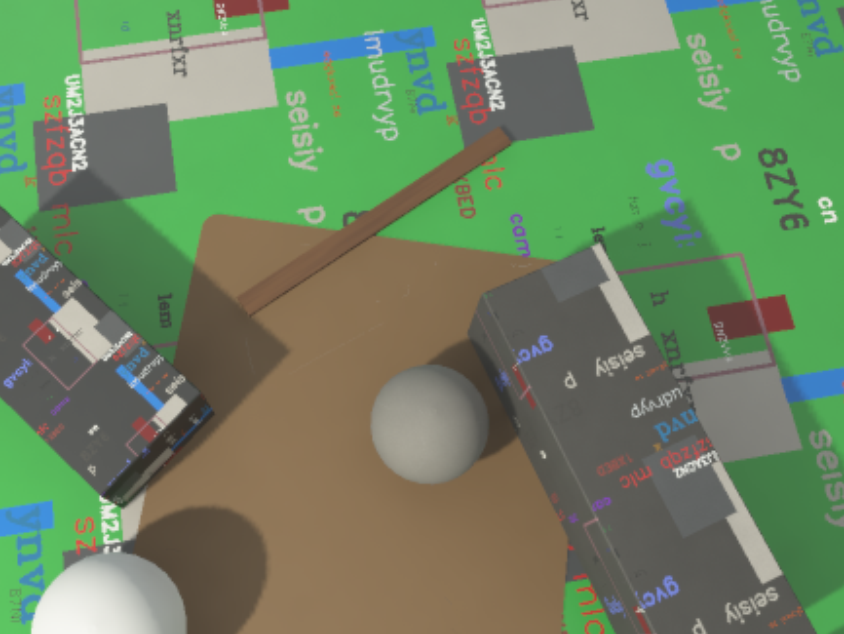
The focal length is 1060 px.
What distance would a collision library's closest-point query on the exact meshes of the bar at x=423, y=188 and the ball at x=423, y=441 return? 8 cm
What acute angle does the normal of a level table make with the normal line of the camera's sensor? 17°
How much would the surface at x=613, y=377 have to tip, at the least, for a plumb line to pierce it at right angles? 0°
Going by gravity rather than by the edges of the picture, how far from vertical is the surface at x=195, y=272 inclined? 86°
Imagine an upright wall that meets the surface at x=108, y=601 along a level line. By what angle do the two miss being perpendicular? 22°
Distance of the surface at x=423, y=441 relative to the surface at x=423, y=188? 16 cm
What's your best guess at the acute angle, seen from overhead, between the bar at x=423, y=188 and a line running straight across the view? 36°
